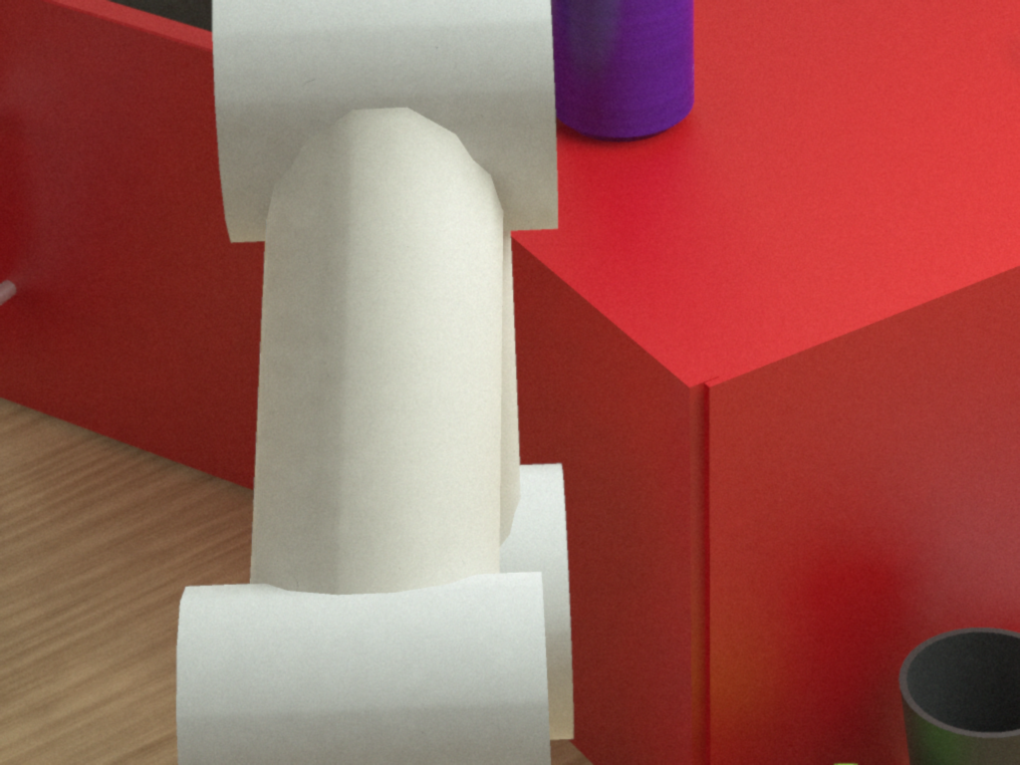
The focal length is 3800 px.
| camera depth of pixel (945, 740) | 1.52 m |
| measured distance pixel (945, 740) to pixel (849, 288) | 0.19 m |
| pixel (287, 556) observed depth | 1.21 m |
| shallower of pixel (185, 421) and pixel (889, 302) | Pixel (889, 302) |
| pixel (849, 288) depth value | 1.49 m |
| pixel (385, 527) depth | 1.21 m |
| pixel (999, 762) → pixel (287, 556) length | 0.42 m |
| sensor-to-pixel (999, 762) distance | 1.52 m |
